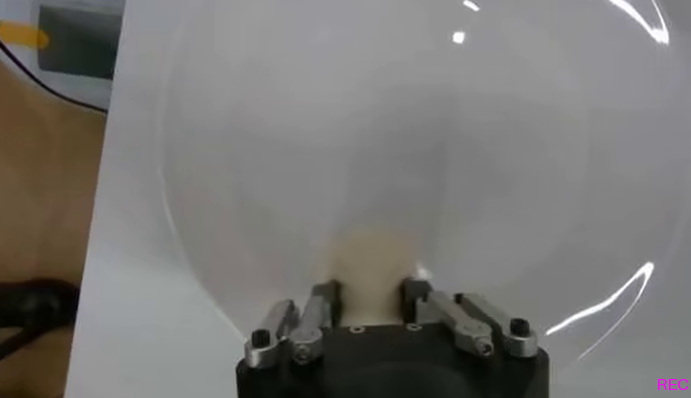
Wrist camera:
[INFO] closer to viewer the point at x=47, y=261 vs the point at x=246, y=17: The point at x=246, y=17
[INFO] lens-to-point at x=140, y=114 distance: 25 cm
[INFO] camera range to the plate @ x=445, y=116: 25 cm
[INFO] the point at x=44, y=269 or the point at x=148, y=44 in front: The point at x=148, y=44
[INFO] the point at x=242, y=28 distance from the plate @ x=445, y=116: 14 cm
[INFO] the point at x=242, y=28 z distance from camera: 24 cm
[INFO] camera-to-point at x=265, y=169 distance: 24 cm
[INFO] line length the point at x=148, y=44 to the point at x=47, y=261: 97 cm
